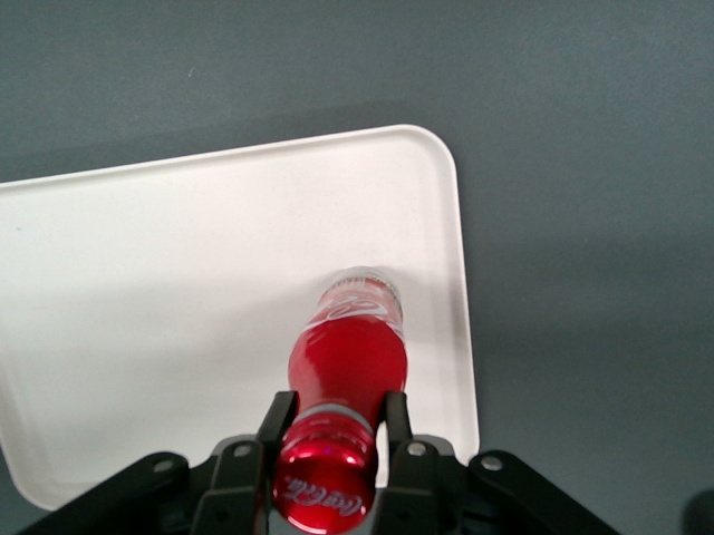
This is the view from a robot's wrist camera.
Find the coke bottle and give the pixel.

(x=346, y=357)

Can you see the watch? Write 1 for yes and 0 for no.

0

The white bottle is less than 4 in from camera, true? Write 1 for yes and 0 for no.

No white bottle visible.

